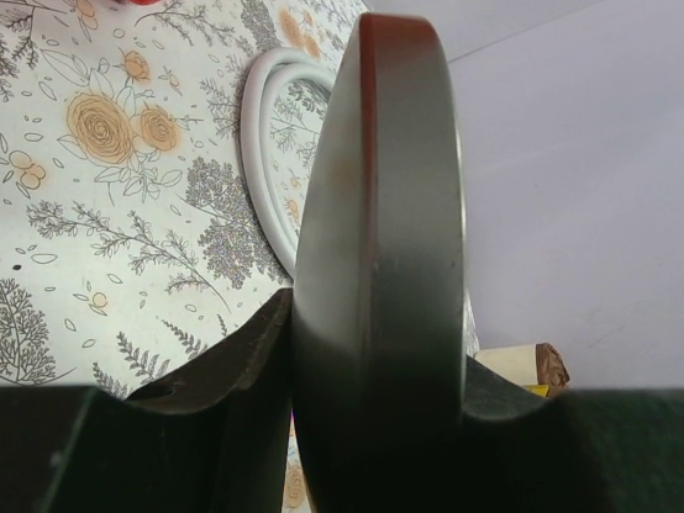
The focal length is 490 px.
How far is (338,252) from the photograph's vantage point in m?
0.083

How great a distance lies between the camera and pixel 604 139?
2.714 feet

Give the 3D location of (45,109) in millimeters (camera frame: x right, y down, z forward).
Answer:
(-143, -71, 230)

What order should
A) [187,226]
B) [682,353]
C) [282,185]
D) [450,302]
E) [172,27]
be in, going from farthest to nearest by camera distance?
[682,353], [282,185], [172,27], [187,226], [450,302]

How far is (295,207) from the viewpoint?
412mm

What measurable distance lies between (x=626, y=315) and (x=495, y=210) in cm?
28.2

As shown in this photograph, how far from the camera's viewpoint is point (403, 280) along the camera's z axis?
69 millimetres

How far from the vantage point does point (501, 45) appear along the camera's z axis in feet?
3.052

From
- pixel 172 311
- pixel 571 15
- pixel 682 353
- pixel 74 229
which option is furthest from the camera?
pixel 571 15

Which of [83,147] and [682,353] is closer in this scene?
[83,147]

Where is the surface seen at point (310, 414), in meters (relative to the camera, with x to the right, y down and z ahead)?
(-0.006, 0.030, 0.093)

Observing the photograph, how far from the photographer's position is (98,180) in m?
0.247

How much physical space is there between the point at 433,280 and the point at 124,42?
28.9cm

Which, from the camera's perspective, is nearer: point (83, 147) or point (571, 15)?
point (83, 147)

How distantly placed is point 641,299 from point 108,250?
817mm

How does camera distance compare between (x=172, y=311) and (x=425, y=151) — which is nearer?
(x=425, y=151)

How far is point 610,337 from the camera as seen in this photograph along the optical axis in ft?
2.633

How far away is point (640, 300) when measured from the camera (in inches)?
30.89

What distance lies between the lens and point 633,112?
808 mm

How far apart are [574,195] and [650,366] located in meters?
0.307

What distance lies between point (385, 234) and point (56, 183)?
0.214 meters

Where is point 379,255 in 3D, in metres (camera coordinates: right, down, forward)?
(0.005, 0.000, 0.069)

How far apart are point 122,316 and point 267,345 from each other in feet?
0.563
